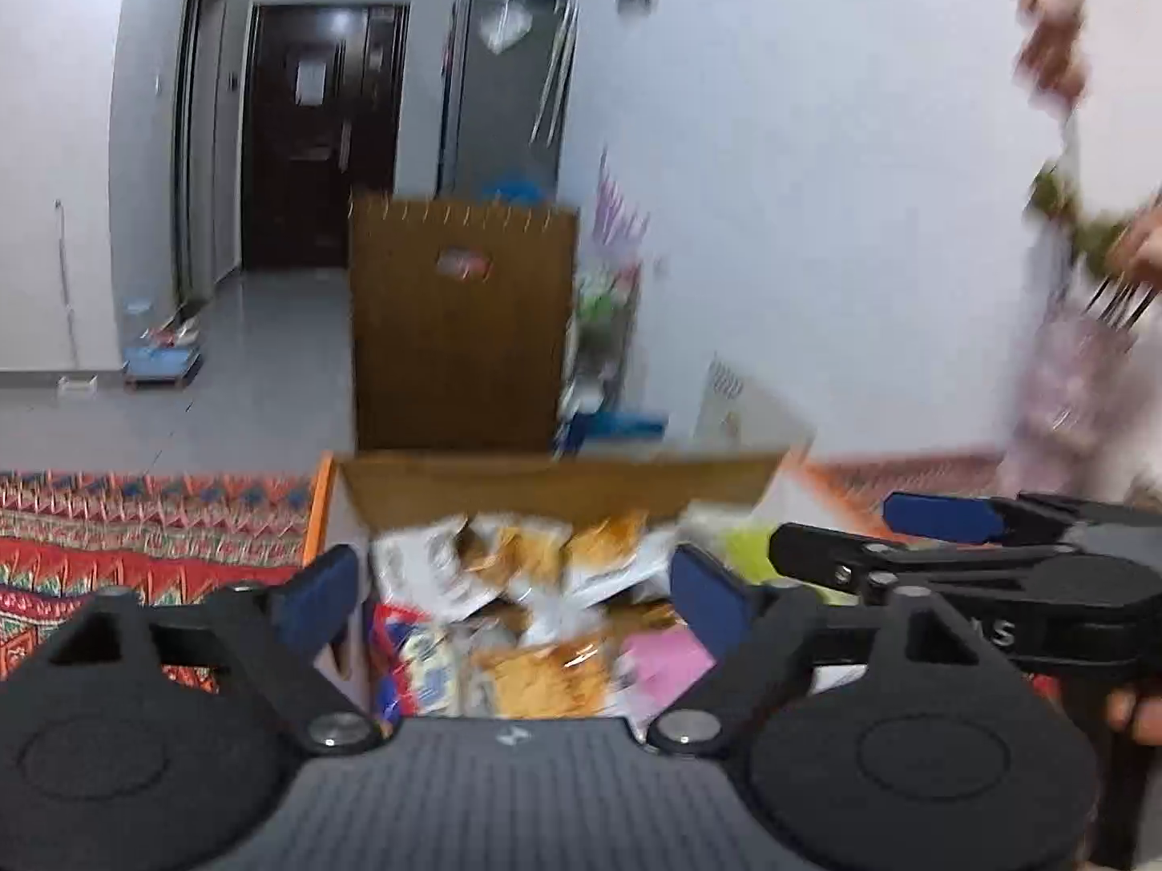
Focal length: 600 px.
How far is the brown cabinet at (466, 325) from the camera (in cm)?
102.6
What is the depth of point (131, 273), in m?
2.235
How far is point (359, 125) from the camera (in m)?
3.951
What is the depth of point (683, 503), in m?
0.416
